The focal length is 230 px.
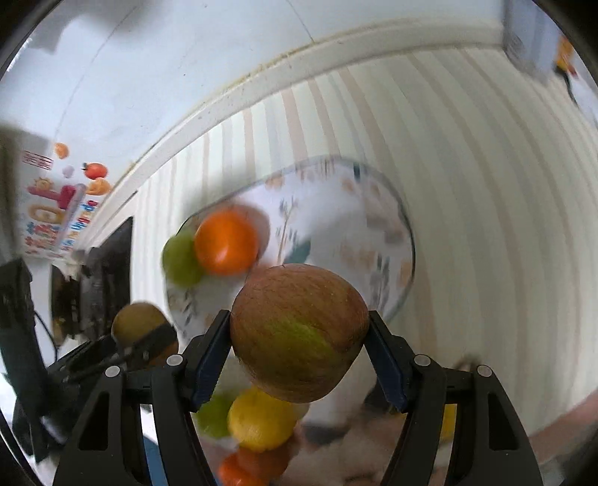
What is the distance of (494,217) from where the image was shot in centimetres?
13.7

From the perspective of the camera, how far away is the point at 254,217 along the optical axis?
0.732ft

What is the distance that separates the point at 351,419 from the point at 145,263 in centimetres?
37.2

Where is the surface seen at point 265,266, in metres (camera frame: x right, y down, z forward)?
(-0.030, 0.011, 0.214)

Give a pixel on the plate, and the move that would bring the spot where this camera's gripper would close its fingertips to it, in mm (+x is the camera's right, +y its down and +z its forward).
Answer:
[374,224], offset (60, -60, 45)

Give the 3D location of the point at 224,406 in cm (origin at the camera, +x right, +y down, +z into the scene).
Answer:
(-7.6, 15.9, 19.5)

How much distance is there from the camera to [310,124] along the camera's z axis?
22.4cm

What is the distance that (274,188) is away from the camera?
0.203m

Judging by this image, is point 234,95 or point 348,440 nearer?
point 348,440

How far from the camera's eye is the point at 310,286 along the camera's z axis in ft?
0.289

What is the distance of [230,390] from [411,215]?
0.845 feet

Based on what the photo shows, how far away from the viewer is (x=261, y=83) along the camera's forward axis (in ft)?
0.763

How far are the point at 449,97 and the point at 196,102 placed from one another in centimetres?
31.5

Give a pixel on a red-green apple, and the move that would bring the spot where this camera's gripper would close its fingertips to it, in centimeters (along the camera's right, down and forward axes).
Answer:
(299, 331), offset (0.0, -1.0, -5.2)

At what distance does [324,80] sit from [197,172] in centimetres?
21.2

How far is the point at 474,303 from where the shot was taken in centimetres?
13.9

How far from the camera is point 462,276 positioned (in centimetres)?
14.7

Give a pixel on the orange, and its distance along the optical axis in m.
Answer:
[226,241], 0.177 m

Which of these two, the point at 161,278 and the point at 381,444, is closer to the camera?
the point at 381,444

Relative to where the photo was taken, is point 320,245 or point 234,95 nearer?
point 320,245

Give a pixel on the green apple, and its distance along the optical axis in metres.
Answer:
(181,260), 0.194 metres
